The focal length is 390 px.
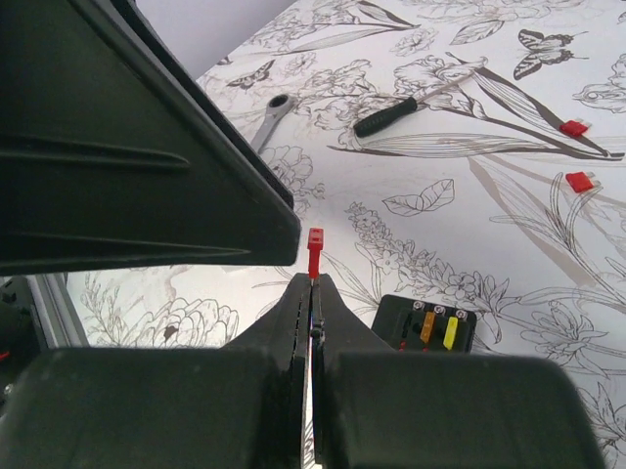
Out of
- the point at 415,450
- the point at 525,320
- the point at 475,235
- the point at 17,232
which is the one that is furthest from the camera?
the point at 475,235

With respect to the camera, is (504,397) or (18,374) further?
(18,374)

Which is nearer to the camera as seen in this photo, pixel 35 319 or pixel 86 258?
pixel 86 258

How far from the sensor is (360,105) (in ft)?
1.554

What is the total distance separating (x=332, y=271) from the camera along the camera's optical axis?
33.9 centimetres

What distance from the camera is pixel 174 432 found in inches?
1.19

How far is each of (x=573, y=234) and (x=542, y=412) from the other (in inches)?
11.92

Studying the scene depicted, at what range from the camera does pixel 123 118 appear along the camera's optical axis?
0.083 meters

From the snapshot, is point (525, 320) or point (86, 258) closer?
point (86, 258)

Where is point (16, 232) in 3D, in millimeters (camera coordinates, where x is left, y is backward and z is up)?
(66, -83, 1)

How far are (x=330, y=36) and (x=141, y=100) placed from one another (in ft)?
2.007

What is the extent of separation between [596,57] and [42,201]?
482mm

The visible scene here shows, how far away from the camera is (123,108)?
8.2 centimetres

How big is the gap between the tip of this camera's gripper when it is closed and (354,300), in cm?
17.3

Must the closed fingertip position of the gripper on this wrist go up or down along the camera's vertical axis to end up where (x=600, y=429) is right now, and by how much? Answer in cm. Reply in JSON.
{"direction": "down", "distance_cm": 8.9}

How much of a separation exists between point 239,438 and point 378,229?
324 millimetres

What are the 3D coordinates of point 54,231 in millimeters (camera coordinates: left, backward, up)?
(60, -87, 1)

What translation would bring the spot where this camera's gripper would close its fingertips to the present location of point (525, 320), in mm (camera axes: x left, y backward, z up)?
(-147, -109, -39)

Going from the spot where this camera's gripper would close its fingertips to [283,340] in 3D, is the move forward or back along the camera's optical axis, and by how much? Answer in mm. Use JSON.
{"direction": "back", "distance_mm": 67}

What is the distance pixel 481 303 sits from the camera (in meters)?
0.275

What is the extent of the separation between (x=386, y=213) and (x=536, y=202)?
0.402 ft

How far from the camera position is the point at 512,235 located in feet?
0.977

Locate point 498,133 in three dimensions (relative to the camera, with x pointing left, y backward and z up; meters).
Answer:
(-0.175, -0.366, 0.099)

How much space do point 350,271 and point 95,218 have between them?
259 millimetres

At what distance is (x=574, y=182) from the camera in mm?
303

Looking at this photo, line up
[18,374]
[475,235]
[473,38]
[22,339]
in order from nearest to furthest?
[475,235], [18,374], [22,339], [473,38]

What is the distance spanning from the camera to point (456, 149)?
0.372 m
